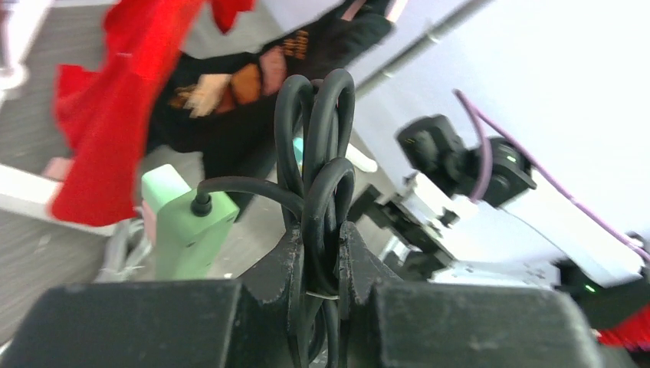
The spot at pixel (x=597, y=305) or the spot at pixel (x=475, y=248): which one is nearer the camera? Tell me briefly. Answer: I'd say the spot at pixel (x=597, y=305).
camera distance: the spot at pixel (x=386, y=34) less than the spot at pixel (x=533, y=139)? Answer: yep
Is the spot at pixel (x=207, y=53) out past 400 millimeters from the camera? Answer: yep
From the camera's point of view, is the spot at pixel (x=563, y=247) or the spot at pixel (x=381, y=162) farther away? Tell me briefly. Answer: My answer is the spot at pixel (x=381, y=162).
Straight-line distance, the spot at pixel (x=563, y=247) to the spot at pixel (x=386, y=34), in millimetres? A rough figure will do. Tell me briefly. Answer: About 363 millimeters apart.
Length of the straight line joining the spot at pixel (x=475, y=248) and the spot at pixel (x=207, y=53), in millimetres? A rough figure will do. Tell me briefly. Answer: Roughly 820 millimeters in a straight line.
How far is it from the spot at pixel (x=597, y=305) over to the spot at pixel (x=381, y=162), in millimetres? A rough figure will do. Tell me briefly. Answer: Roughly 560 millimeters.
